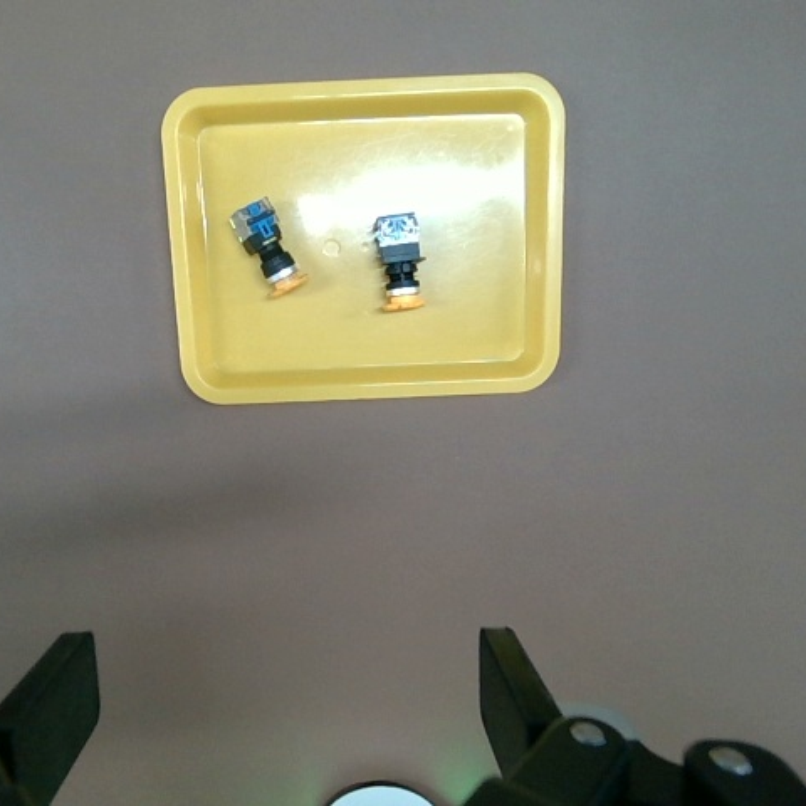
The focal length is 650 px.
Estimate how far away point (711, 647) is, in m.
0.645
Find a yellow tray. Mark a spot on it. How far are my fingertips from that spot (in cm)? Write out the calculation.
Where the fingertips would meet: pixel (288, 642), depth ≈ 16.4 cm
Yellow tray: pixel (459, 150), depth ≈ 55.6 cm
Forward = object depth − fingertip depth = 55.6 − 16.4 = 39.2 cm
Right of the fingertips ≈ 12.0 cm
Down from the fingertips ≈ -27.9 cm
Distance = √(forward² + right² + down²) = √(39.2² + 12.0² + (-27.9)²) = 49.6 cm
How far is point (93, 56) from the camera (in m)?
0.544
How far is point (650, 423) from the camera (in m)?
0.600
